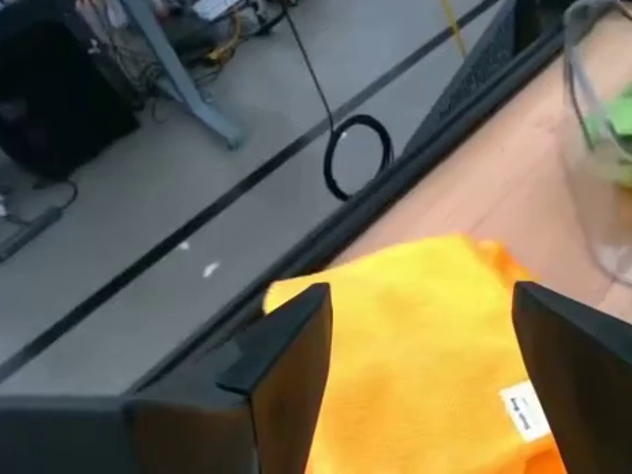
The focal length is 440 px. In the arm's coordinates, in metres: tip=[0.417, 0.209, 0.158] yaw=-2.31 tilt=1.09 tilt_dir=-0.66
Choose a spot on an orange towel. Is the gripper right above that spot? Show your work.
Orange towel: at (418, 413)
Where the gripper would land: (443, 451)
Error right in the image ~ -0.009 m
Error up in the image ~ 0.016 m
Image right, in the arm's axes = (cos(yaw), sin(yaw)) = (cos(-2.31), sin(-2.31)) = (-0.674, -0.739)
Image up, in the arm's axes = (-sin(yaw), cos(yaw)) = (0.739, -0.674)
Move = error right * image right + error up * image up = -0.009 * (-0.674, -0.739) + 0.016 * (0.739, -0.674) = (0.018, -0.004) m
Target = tip + move = (0.417, 0.209) + (0.018, -0.004) = (0.435, 0.205) m
Distance to move = sqrt(0.018**2 + (-0.004)**2) = 0.018 m
Lined up (within 0.02 m)? 0.018 < 0.02, so yes
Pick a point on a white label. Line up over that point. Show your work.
White label: at (520, 398)
Where the gripper would land: (443, 451)
Error right in the image ~ 0.041 m
Error up in the image ~ 0.026 m
Image right, in the arm's axes = (cos(yaw), sin(yaw)) = (cos(-2.31), sin(-2.31)) = (-0.674, -0.739)
Image up, in the arm's axes = (-sin(yaw), cos(yaw)) = (0.739, -0.674)
Move = error right * image right + error up * image up = 0.041 * (-0.674, -0.739) + 0.026 * (0.739, -0.674) = (-0.008, -0.048) m
Target = tip + move = (0.417, 0.209) + (-0.008, -0.048) = (0.409, 0.161) m
Distance to move = sqrt((-0.008)**2 + (-0.048)**2) = 0.049 m
Lined up already (within 0.02 m)? 0.049 >= 0.02, so no
